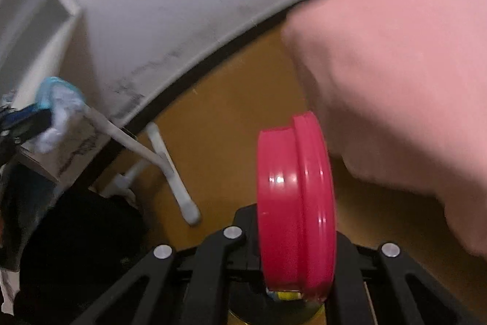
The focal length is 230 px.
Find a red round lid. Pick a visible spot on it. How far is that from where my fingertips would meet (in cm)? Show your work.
Where the fingertips would meet: at (277, 197), depth ≈ 12.9 cm
Red round lid: at (296, 209), depth ≈ 6.4 cm
Ahead = object depth − fingertip depth = 6.4 − 12.9 = -6.5 cm
Right of the fingertips ≈ 0.5 cm
Down from the fingertips ≈ -1.5 cm
Straight-line distance = √(ahead² + right² + down²) = √((-6.5)² + 0.5² + (-1.5)²) = 6.7 cm
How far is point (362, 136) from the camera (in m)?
0.381
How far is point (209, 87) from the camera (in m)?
1.007
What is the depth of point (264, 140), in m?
0.083
